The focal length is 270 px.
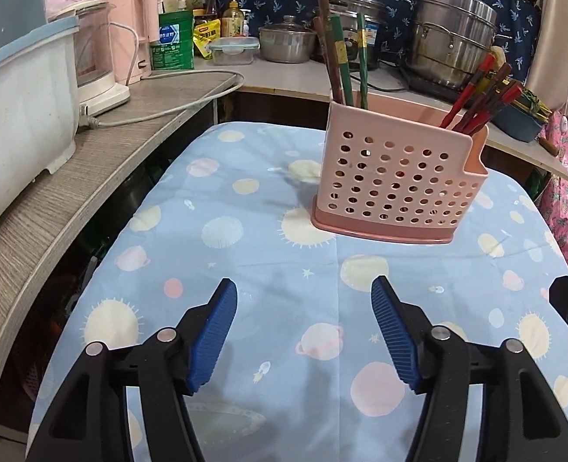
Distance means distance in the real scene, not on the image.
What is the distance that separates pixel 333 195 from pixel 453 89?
2.266 feet

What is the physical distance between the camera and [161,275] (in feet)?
0.820

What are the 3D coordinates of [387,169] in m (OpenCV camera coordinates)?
(0.097, -0.057, 0.235)

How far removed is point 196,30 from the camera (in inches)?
27.24

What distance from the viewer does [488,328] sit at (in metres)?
0.212

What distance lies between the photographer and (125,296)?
0.229 m

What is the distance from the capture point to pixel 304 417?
0.561 feet

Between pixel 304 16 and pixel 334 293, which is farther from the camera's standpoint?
pixel 304 16

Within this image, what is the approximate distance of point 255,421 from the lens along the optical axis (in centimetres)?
16.7

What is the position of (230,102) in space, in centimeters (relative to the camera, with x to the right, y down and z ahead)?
(-15.1, -34.7, 66.5)

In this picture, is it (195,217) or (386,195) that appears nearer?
(386,195)

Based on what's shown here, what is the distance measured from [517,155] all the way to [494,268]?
0.491 m

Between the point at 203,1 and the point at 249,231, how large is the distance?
112.7 cm

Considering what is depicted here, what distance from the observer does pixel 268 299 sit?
242mm

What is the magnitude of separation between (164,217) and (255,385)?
0.216 meters

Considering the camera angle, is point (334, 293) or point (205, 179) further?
point (205, 179)

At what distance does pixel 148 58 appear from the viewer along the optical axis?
0.503 metres
